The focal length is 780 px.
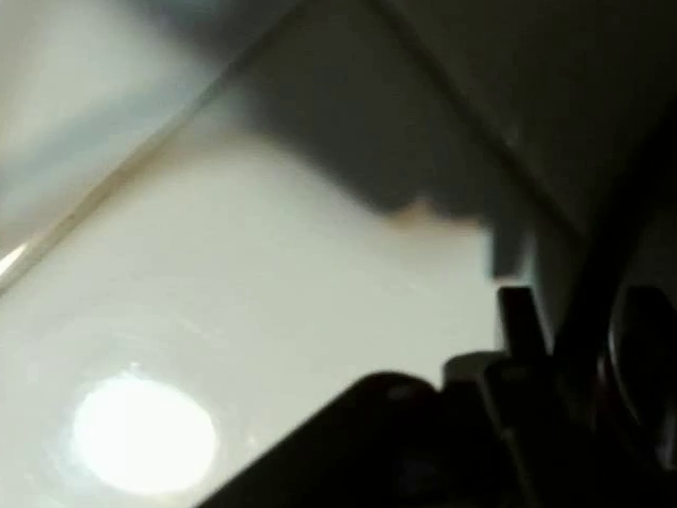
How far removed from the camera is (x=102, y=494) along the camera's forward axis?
0.198 meters

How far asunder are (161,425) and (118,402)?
1.1 centimetres

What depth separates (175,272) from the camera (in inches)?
7.27

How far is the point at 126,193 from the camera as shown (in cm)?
17.8

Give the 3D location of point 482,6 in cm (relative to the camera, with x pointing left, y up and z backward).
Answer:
(-3.2, 5.6, -17.4)

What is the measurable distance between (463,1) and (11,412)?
0.139m

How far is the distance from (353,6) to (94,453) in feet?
0.395

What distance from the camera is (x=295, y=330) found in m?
0.192

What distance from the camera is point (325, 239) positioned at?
18.6 cm

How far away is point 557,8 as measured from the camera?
0.575ft

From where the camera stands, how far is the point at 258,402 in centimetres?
19.6

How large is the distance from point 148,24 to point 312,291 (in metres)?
0.068

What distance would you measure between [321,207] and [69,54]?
61 millimetres

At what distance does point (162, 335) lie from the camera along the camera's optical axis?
0.619 feet

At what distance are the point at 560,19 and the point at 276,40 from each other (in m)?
0.065

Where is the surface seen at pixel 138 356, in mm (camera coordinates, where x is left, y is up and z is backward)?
(46, -24, -189)

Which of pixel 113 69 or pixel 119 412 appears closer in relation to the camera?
pixel 113 69

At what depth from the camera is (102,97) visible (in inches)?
6.78

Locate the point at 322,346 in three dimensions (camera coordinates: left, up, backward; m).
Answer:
(0.004, -0.023, -0.193)

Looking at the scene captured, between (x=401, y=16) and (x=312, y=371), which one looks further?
(x=312, y=371)
